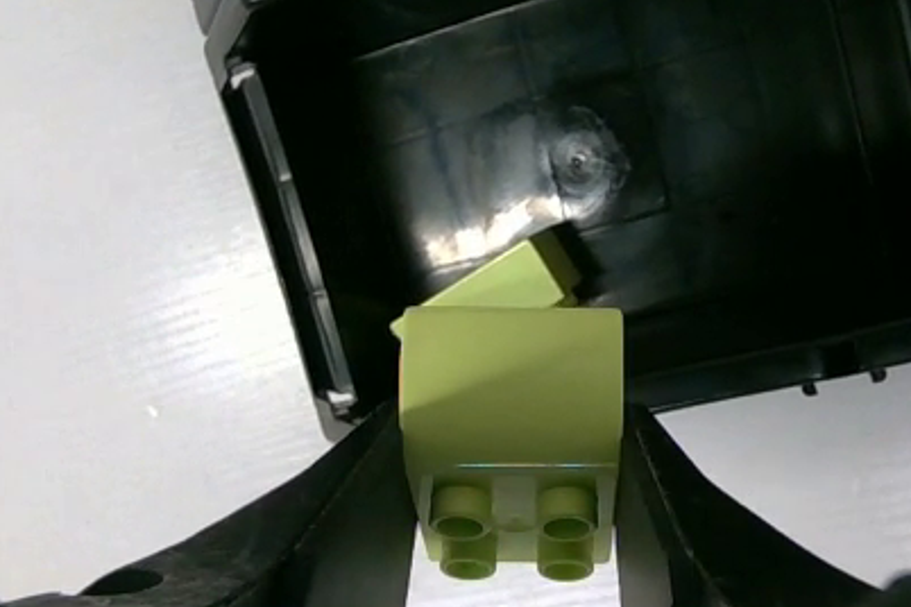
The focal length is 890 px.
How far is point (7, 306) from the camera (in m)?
0.313
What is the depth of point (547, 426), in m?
0.126
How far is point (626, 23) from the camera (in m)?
0.255
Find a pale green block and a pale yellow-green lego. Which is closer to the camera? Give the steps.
Pale green block: at (533, 275), depth ~ 23.8 cm
Pale yellow-green lego: at (513, 392), depth ~ 12.6 cm
Depths: 12.6 < 23.8
Answer: pale yellow-green lego
